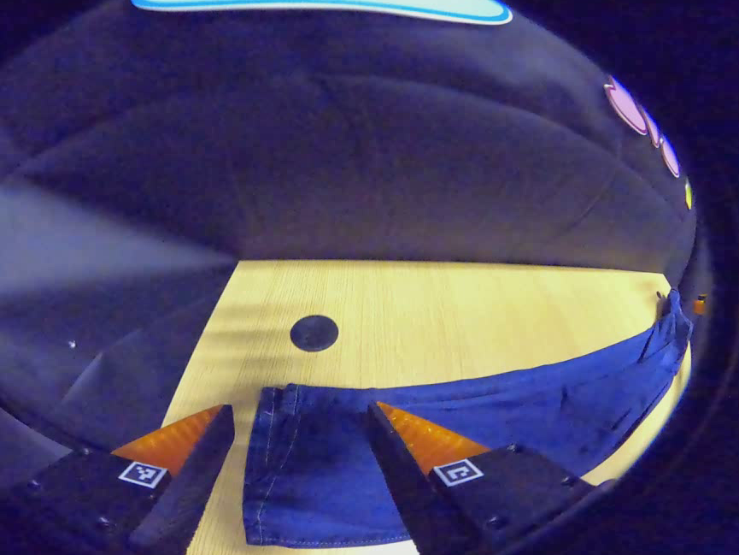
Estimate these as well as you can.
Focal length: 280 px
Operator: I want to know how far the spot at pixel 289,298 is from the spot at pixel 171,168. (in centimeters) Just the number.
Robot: 24.5
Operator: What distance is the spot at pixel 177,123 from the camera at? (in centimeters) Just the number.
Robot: 16.1
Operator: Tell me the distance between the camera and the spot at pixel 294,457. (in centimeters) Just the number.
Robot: 19.4
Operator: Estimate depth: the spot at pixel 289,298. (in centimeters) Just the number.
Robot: 36.4
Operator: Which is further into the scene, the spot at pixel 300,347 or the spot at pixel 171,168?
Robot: spot at pixel 300,347
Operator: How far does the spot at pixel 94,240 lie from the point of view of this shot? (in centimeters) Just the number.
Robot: 22.4
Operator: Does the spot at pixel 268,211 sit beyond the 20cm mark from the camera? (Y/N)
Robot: Y
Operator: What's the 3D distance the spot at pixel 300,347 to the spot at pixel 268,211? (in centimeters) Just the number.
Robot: 18.7
